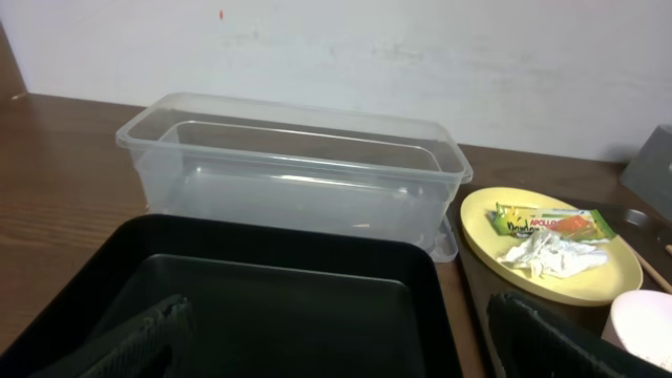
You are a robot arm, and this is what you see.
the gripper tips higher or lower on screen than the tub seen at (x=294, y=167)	lower
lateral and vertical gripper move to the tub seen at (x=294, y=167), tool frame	left: 3.7 centimetres, down: 3.8 centimetres
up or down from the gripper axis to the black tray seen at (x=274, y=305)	down
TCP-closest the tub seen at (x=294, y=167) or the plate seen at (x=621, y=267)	the tub
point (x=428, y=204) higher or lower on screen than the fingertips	higher
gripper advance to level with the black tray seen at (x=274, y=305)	14.3 centimetres
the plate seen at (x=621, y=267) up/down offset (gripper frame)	down: 15.9 centimetres
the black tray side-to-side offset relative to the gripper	left: 5.3 centimetres
